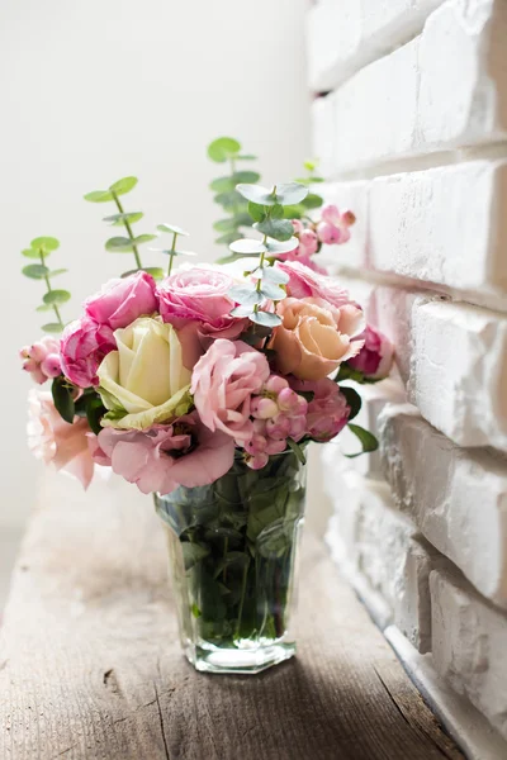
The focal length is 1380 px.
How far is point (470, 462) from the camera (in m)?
0.82
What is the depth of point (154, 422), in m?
0.83
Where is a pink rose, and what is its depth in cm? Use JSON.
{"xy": [167, 455], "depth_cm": 84.7}
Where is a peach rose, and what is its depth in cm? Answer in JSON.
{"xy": [314, 337], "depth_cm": 85.0}
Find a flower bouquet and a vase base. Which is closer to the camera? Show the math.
Flower bouquet: at (212, 404), depth ≈ 80.4 cm
Vase base: at (238, 658), depth ≈ 94.1 cm
Comparison: 80.4 < 94.1
Closer: flower bouquet
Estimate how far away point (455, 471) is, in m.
0.84
